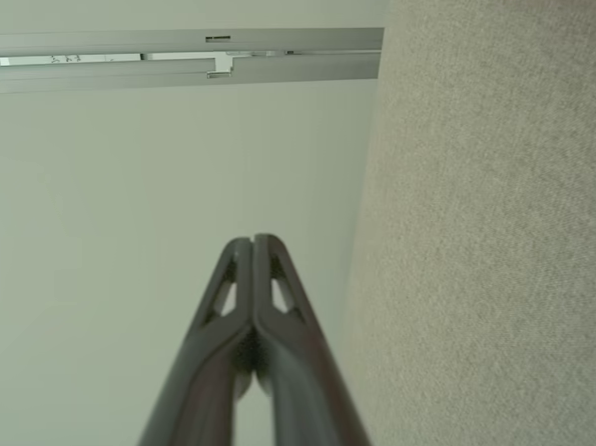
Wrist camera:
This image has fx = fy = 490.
(1) I need to know if the point at [311, 86] is closer than 40 cm to the camera. (yes/no)
Solution: no
(2) Could you estimate how far the point at [593, 315] is from the camera (centimetres)? Number only.
Solution: 17.6
(3) Tell me the distance between the camera and the point at [561, 351]. Answer in centimetres. Number only.
Solution: 19.2
(4) How far back from the lens is the point at [485, 416] (centimetres)? Number only.
Solution: 24.3
(5) Estimate how far from the lens the point at [101, 15] is. Answer in centimetres. Number only.
Solution: 55.7
(6) So which is further, the point at [114, 217] or the point at [143, 342]?
Solution: point at [143, 342]
(7) I'd like to know the distance between the point at [561, 351] and the point at [143, 342]. Answer in centimetres. Number only.
Solution: 74.0
(8) How far is the point at [311, 86] to the point at [485, 416] (centimetres)? Number only.
Solution: 47.5
